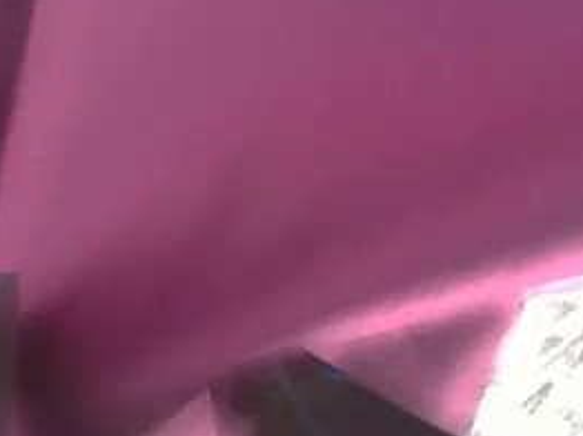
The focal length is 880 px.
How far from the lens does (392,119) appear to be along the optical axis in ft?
0.405

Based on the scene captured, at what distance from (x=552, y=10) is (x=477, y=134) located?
0.062ft

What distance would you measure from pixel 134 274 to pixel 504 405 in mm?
238

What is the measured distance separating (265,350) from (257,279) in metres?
0.014

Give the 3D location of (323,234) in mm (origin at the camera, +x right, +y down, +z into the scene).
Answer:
(4, 2, 122)

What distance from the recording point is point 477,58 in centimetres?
12.2

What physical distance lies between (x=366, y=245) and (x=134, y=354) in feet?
0.131

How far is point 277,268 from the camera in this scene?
0.405ft

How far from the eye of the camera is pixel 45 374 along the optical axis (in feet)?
0.461

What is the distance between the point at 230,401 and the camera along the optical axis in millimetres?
124

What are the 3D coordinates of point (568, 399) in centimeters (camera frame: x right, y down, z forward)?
(10.5, 7.0, 36.7)

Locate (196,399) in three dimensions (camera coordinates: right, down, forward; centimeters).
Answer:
(-1.4, 2.7, 13.1)

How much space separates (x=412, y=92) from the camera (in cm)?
12.4

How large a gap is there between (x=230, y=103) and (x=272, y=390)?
5.1cm

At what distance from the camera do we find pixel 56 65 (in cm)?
15.1

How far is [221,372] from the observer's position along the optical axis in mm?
126

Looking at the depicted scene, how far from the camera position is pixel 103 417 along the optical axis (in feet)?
0.447
